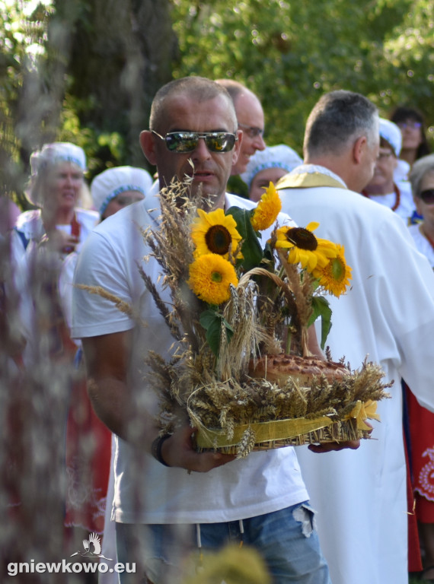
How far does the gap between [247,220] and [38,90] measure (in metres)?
3.26

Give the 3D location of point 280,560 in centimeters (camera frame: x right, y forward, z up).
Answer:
(18, 507, -76)

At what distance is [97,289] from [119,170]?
7.08 metres

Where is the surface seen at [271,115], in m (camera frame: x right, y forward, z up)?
(0.77, 25.22, 2.51)

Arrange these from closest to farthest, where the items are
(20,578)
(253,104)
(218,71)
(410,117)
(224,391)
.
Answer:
(20,578) < (224,391) < (253,104) < (410,117) < (218,71)

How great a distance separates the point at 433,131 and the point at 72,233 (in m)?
20.0

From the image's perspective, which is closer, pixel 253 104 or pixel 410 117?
pixel 253 104

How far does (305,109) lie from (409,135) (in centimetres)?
1165

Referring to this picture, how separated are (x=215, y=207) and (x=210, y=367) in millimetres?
1003

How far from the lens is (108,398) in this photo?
4910 mm

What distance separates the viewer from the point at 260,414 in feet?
14.4

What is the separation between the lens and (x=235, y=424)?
14.4 ft

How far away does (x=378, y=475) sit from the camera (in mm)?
7449

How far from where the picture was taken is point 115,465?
5.43 m

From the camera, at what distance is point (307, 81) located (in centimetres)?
2562

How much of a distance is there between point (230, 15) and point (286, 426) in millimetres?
20710

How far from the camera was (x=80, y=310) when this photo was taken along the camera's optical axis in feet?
16.9

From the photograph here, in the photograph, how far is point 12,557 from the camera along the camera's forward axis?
1876mm

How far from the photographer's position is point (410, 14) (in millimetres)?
36344

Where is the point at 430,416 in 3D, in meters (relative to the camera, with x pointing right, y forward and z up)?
(1.17, 9.73, -0.68)

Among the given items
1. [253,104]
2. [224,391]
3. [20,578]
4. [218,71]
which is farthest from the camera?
[218,71]

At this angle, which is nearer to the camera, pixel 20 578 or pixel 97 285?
pixel 20 578

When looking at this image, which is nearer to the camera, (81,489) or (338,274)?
(81,489)
